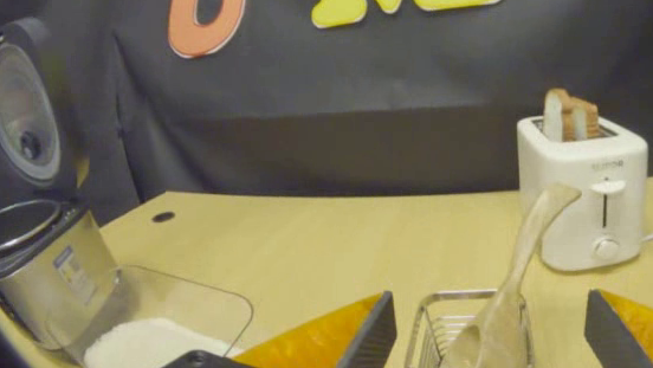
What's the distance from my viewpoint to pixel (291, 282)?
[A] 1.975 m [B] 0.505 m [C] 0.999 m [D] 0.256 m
[B] 0.505 m
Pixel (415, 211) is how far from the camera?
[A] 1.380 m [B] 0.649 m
[B] 0.649 m
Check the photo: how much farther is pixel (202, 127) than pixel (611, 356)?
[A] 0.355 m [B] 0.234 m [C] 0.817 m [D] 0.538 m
[C] 0.817 m
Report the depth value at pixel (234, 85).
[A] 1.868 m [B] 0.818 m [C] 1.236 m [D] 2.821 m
[B] 0.818 m
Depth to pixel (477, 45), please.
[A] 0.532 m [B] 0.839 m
[A] 0.532 m
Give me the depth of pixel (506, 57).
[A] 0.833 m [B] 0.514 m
[B] 0.514 m
